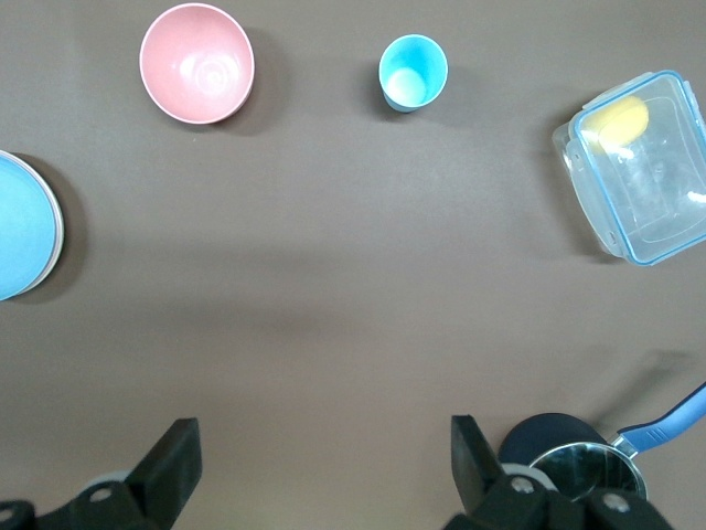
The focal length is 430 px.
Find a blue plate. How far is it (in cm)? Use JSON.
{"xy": [19, 239], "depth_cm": 55.8}
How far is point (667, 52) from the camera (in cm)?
54.8
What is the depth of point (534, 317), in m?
0.599
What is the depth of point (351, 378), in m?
0.610
